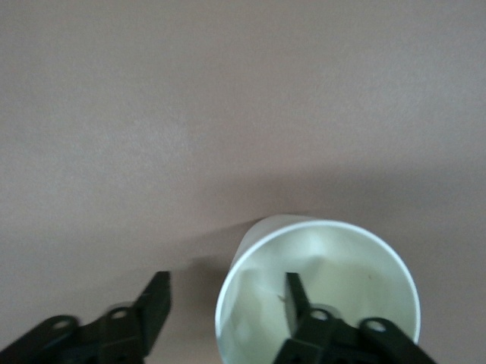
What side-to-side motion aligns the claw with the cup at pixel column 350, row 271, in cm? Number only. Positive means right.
+7.0
